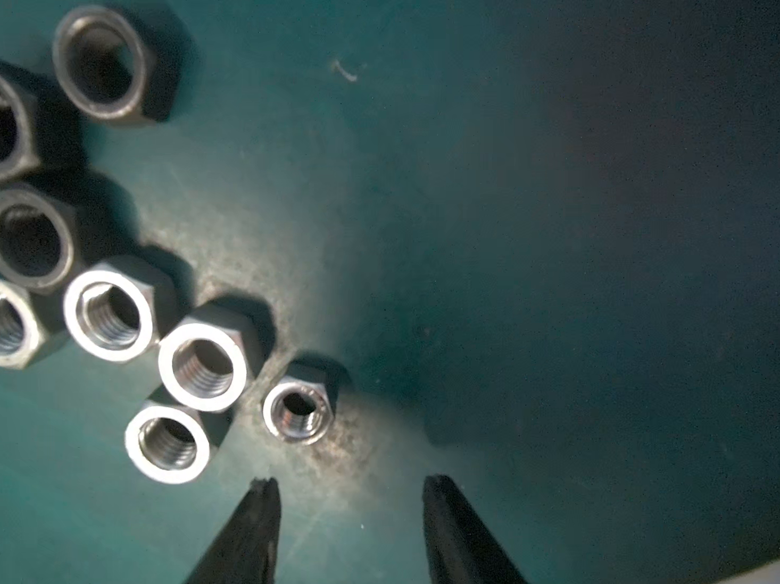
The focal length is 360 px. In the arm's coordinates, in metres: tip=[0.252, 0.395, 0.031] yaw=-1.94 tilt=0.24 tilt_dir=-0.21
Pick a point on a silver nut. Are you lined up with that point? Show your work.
Silver nut: at (118, 317)
Spot straight below the gripper: (359, 476)
Gap right in the image ≈ -0.068 m
Gap up in the image ≈ 0.046 m
Image right, in the arm's axes = (cos(yaw), sin(yaw)) = (cos(-1.94), sin(-1.94)) = (-0.361, -0.933)
Image up, in the arm's axes = (-sin(yaw), cos(yaw)) = (0.933, -0.361)
Move = gap right * image right + gap up * image up = -0.068 * (-0.361, -0.933) + 0.046 * (0.933, -0.361) = (0.067, 0.047) m
Target = tip + move = (0.252, 0.395) + (0.067, 0.047) = (0.319, 0.442) m
Distance to move = sqrt(0.067^2 + 0.047^2) = 0.082 m
Lined up (within 0.02 m)? 0.082 >= 0.02, so no
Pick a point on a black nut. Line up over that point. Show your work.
Black nut: at (5, 123)
Spot straight below the gripper: (359, 476)
Gap right in the image ≈ -0.087 m
Gap up in the image ≈ 0.092 m
Image right, in the arm's axes = (cos(yaw), sin(yaw)) = (cos(-1.94), sin(-1.94)) = (-0.361, -0.933)
Image up, in the arm's axes = (-sin(yaw), cos(yaw)) = (0.933, -0.361)
Move = gap right * image right + gap up * image up = -0.087 * (-0.361, -0.933) + 0.092 * (0.933, -0.361) = (0.117, 0.048) m
Target = tip + move = (0.252, 0.395) + (0.117, 0.048) = (0.369, 0.443) m
Distance to move = sqrt(0.117^2 + 0.048^2) = 0.126 m
Lined up already (within 0.02 m)? 0.126 >= 0.02, so no
